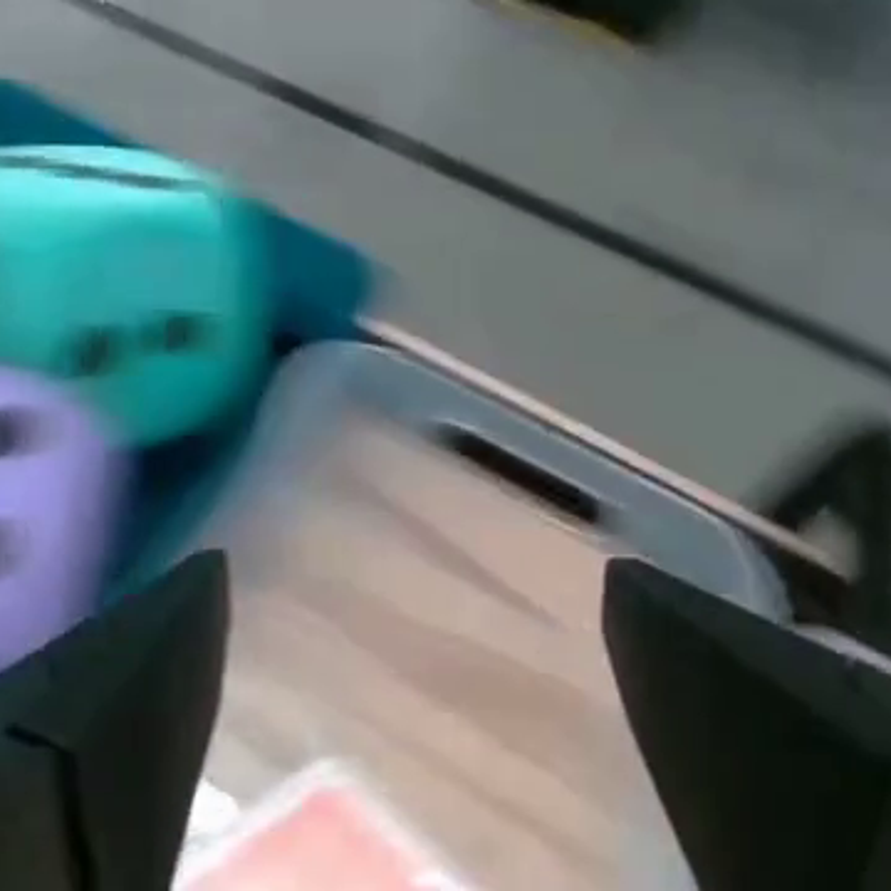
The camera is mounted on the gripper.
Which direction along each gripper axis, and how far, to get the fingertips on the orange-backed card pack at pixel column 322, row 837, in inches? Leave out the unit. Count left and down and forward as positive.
(0.6, 4.6, 2.8)
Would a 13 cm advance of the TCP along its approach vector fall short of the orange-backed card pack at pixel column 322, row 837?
no
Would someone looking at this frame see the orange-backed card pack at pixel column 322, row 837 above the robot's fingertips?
no
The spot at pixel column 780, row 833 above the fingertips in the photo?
no
